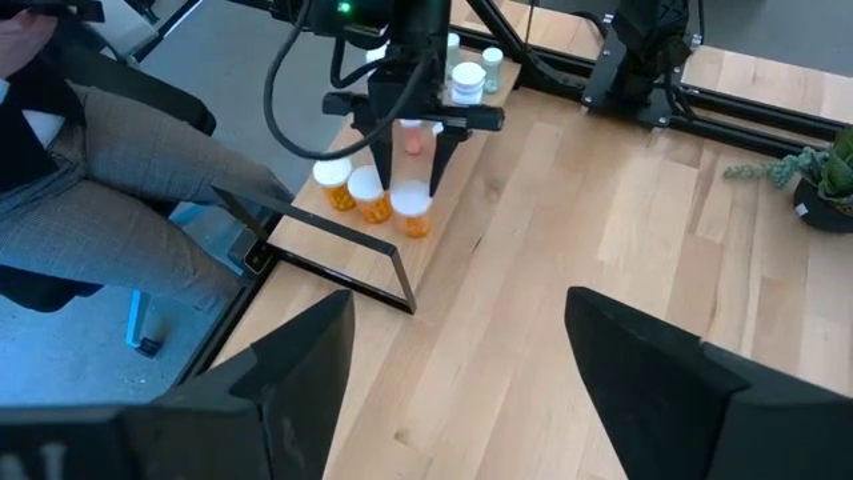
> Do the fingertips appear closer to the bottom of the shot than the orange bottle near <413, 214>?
Yes.
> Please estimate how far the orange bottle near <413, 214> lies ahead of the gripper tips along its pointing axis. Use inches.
The orange bottle near <413, 214> is 14.0 in ahead.
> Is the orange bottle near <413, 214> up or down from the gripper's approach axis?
Move down.
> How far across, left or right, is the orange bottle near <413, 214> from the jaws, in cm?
Best guess: 2.5 cm left.
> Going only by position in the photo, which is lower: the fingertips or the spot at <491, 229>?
The fingertips are lower in the photo.
